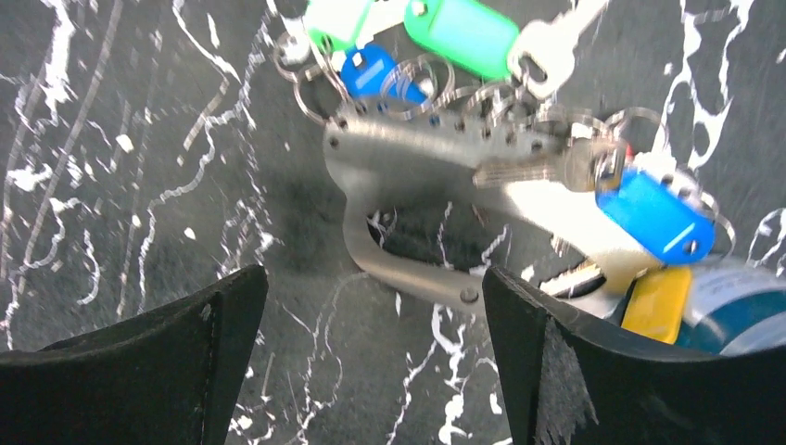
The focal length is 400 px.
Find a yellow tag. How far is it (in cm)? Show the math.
Position in the image: (653, 314)
Edges: (633, 292), (683, 307)
Size in pixels = √((683 − 633)² + (307 − 292)²) = 52 px
Real size ≈ 2.1 cm
Distance from the camera = focal length × real size / size in pixels = 400 × 2.1 / 52 = 16.2 cm
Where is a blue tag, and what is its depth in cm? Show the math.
Position in the image: (664, 224)
Edges: (639, 242), (674, 195)
Size in pixels = √((674 − 639)² + (242 − 195)²) = 59 px
Real size ≈ 2.1 cm
Distance from the camera = focal length × real size / size in pixels = 400 × 2.1 / 59 = 14.2 cm
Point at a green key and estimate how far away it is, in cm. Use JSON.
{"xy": [325, 27], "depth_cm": 15.5}
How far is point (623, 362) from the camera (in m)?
0.06
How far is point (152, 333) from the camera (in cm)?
8.3
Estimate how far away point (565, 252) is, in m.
0.17
